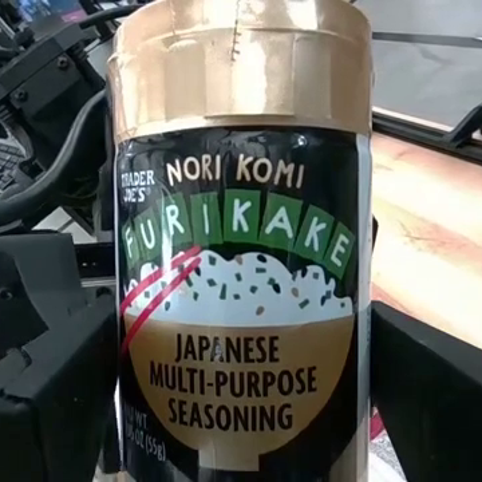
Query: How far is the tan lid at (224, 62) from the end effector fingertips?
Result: 0.060 meters
